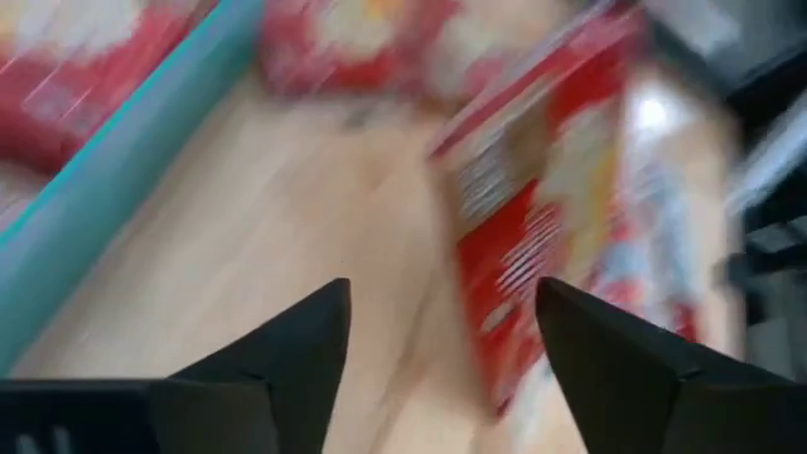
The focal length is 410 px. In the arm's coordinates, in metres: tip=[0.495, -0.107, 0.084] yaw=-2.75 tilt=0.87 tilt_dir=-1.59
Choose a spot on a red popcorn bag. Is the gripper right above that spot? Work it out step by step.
Red popcorn bag: pixel (85, 48)
Going straight down, the gripper lands at: (351, 347)
Gap right in the picture ≈ -0.112 m
Gap up in the picture ≈ 0.086 m
Picture right, in the arm's axes = (cos(yaw), sin(yaw)) = (cos(-2.75), sin(-2.75)) = (-0.924, -0.382)
Picture up, in the arm's axes = (-sin(yaw), cos(yaw)) = (0.382, -0.924)
Move = gap right * picture right + gap up * picture up = -0.112 * (-0.924, -0.382) + 0.086 * (0.382, -0.924) = (0.136, -0.037) m
Goal = tip + move = (0.495, -0.107) + (0.136, -0.037) = (0.631, -0.144) m
Length of the move = sqrt(0.136^2 + (-0.037)^2) = 0.141 m
Lined up (within 0.02 m)? 0.141 >= 0.02, so no
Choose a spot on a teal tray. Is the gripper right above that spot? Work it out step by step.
Teal tray: pixel (57, 238)
Going straight down, the gripper lands at: (351, 347)
Gap right in the picture ≈ -0.100 m
Gap up in the picture ≈ 0.019 m
Picture right, in the arm's axes = (cos(yaw), sin(yaw)) = (cos(-2.75), sin(-2.75)) = (-0.924, -0.382)
Picture up, in the arm's axes = (-sin(yaw), cos(yaw)) = (0.382, -0.924)
Move = gap right * picture right + gap up * picture up = -0.100 * (-0.924, -0.382) + 0.019 * (0.382, -0.924) = (0.100, 0.021) m
Goal = tip + move = (0.495, -0.107) + (0.100, 0.021) = (0.595, -0.086) m
Length of the move = sqrt(0.100^2 + 0.021^2) = 0.102 m
Lined up (within 0.02 m)? 0.102 >= 0.02, so no
